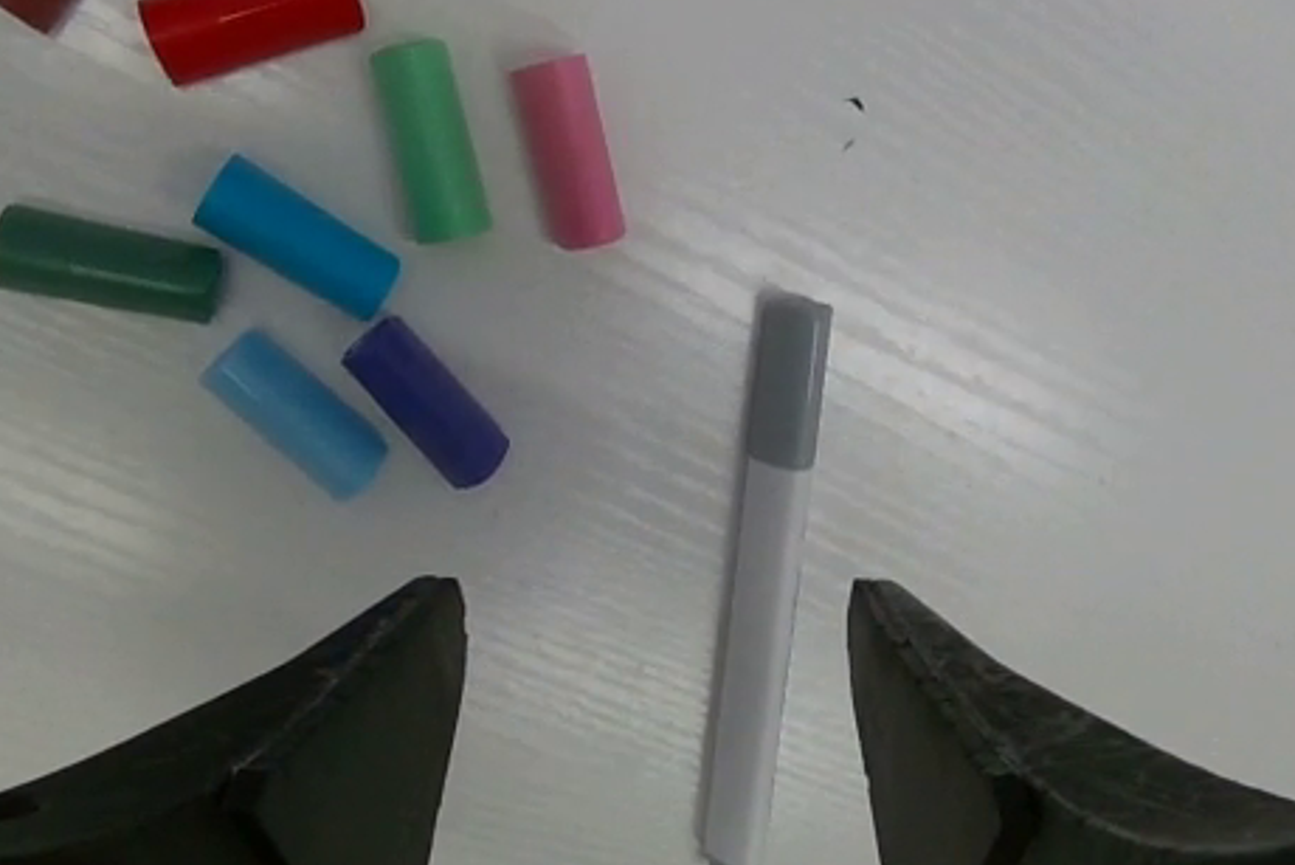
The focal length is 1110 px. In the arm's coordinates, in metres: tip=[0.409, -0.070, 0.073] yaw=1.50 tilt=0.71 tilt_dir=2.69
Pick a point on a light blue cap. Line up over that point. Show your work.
Light blue cap: at (249, 209)
Going straight down, the gripper lands at: (569, 496)
Gap right in the picture ≈ -0.050 m
Gap up in the picture ≈ 0.052 m
Picture right, in the arm's axes = (cos(yaw), sin(yaw)) = (cos(1.50), sin(1.50)) = (0.071, 0.997)
Picture up, in the arm's axes = (-sin(yaw), cos(yaw)) = (-0.997, 0.071)
Move = gap right × picture right + gap up × picture up = -0.050 × (0.071, 0.997) + 0.052 × (-0.997, 0.071) = (-0.055, -0.046) m
Goal = tip + move = (0.409, -0.070) + (-0.055, -0.046) = (0.354, -0.116) m
Distance to move = √((-0.055)² + (-0.046)²) = 0.072 m
Already lined up (within 0.02 m)? 0.072 ≥ 0.02, so no
